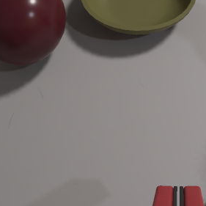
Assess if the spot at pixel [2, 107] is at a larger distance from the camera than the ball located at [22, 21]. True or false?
True
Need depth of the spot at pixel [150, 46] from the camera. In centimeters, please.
19.9
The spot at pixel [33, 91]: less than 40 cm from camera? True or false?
True
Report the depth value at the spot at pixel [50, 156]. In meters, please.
0.172
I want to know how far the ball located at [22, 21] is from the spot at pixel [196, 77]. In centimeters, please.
11.3
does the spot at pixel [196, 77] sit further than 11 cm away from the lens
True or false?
True
